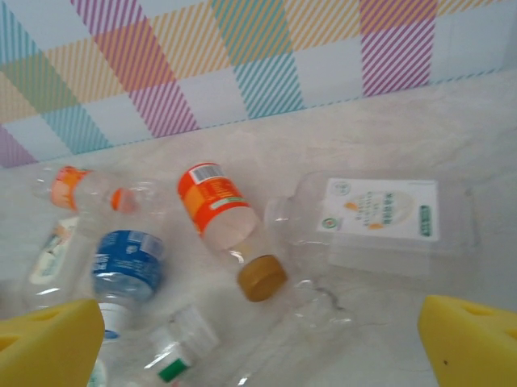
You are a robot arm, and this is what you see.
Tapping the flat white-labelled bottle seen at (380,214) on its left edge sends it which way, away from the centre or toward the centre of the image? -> away from the centre
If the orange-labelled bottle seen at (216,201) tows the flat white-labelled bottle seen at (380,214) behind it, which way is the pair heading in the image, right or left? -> left
